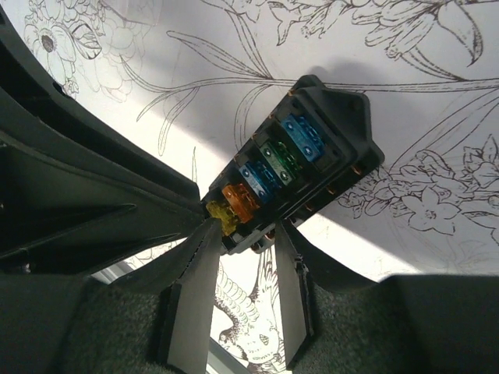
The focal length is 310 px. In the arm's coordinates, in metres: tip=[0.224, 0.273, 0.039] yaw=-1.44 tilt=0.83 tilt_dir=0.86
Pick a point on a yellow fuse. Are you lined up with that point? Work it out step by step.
Yellow fuse: pixel (219, 209)
Where the gripper would land if lowered vertically: (242, 224)
Error right in the picture ≈ -0.012 m
Error up in the picture ≈ 0.007 m
Picture right, in the arm's axes = (cos(yaw), sin(yaw)) = (cos(-1.44), sin(-1.44)) = (0.130, -0.991)
Picture up, in the arm's axes = (-sin(yaw), cos(yaw)) = (0.991, 0.130)
Move = error right × picture right + error up × picture up = -0.012 × (0.130, -0.991) + 0.007 × (0.991, 0.130) = (0.005, 0.013) m
Target = tip + move = (0.224, 0.273) + (0.005, 0.013) = (0.229, 0.286) m
Distance to move = √(0.005² + 0.013²) = 0.014 m
Lined up (within 0.02 m)? 0.014 < 0.02, so yes
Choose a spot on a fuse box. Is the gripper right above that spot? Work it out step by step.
Fuse box: pixel (313, 148)
Where the gripper would land if lowered vertically: (242, 224)
Error right in the picture ≈ 0.034 m
Error up in the picture ≈ 0.041 m
Picture right, in the arm's axes = (cos(yaw), sin(yaw)) = (cos(-1.44), sin(-1.44)) = (0.130, -0.991)
Picture up, in the arm's axes = (-sin(yaw), cos(yaw)) = (0.991, 0.130)
Move = error right × picture right + error up × picture up = 0.034 × (0.130, -0.991) + 0.041 × (0.991, 0.130) = (0.045, -0.028) m
Target = tip + move = (0.224, 0.273) + (0.045, -0.028) = (0.269, 0.245) m
Distance to move = √(0.045² + (-0.028)²) = 0.053 m
Lined up (within 0.02 m)? 0.053 ≥ 0.02, so no
